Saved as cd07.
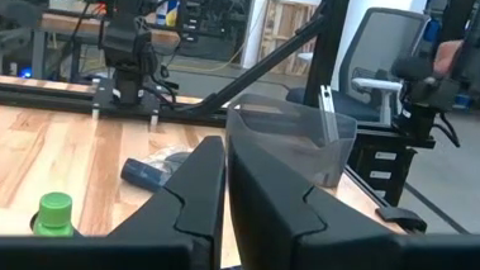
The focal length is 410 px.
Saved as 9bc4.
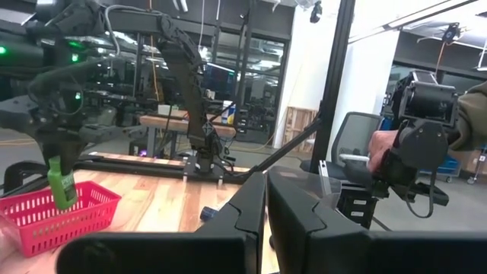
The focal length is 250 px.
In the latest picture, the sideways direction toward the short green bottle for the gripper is left.
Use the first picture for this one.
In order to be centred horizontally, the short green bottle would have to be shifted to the right.
